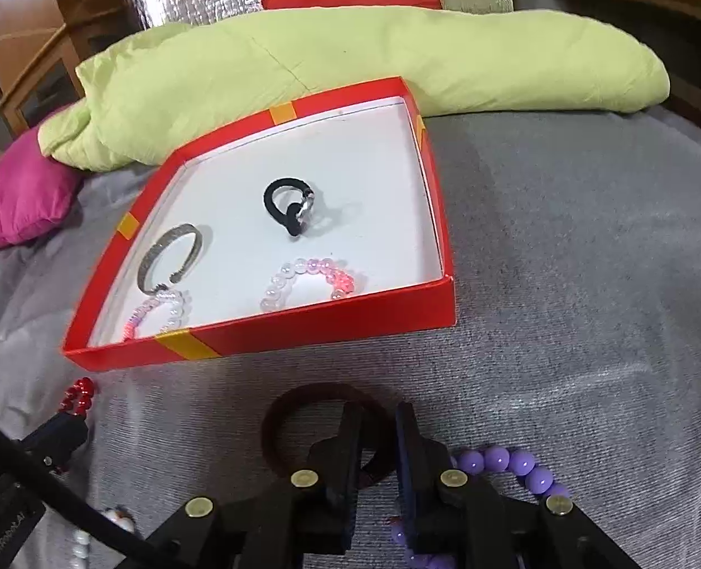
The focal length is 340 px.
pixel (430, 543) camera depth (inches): 2.3
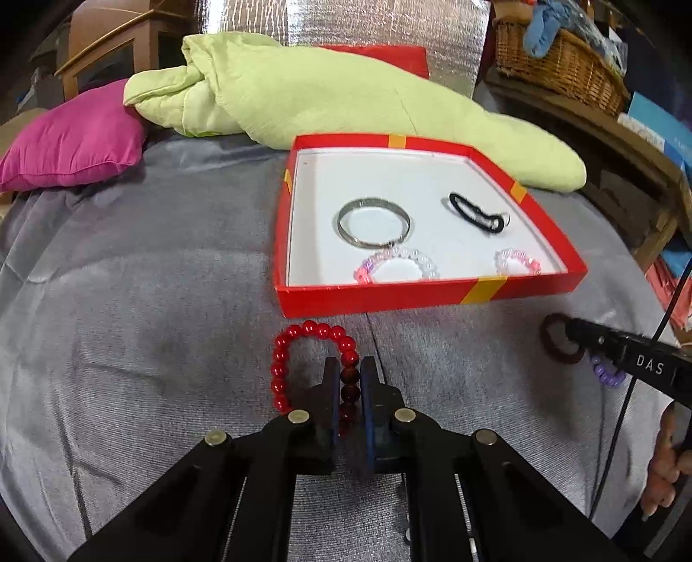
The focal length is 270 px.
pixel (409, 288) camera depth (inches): 6.0
